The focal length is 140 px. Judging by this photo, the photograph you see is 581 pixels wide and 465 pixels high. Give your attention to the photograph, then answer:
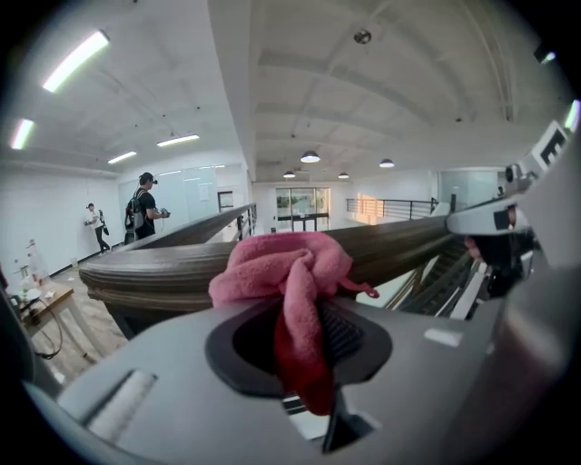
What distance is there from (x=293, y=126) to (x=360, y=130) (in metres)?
2.459

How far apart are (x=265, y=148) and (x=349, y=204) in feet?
19.444

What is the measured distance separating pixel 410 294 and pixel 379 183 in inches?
206.34

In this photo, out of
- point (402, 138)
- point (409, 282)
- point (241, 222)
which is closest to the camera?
point (241, 222)

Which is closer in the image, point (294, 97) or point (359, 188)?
point (294, 97)

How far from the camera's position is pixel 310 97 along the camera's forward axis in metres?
2.693

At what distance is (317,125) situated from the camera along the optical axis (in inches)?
156.12

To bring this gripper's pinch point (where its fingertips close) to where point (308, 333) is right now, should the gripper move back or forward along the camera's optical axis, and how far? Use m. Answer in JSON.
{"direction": "back", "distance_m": 0.037}

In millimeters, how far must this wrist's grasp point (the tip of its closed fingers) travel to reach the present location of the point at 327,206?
8972

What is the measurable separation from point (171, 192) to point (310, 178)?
5.602 metres

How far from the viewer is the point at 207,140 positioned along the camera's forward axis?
3770mm

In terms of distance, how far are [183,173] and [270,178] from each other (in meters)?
4.361

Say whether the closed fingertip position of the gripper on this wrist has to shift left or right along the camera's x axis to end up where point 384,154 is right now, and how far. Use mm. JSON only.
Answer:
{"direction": "right", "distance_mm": 4130}

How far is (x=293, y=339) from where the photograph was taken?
0.240 feet

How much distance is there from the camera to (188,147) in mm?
3591

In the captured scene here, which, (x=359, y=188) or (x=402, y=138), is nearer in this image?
(x=402, y=138)

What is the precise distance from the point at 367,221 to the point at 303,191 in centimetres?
405.5

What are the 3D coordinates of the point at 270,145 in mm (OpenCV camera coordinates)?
(-868, -3276, 5192)

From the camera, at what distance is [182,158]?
357.0 cm

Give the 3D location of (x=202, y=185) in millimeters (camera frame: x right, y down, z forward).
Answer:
(-2847, -1239, 3837)

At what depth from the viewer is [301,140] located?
470.3 centimetres

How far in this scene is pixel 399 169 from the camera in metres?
4.562

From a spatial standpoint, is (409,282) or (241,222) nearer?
(241,222)

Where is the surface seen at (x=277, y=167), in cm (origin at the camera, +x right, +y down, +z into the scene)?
(-79.4, -311.4, 712.2)

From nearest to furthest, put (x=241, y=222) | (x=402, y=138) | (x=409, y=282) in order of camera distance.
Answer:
(x=241, y=222) → (x=409, y=282) → (x=402, y=138)

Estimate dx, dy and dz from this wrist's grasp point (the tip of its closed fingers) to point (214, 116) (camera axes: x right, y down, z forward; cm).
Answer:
(-213.4, -302.6, 276.8)

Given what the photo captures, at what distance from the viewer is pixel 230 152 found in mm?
4491
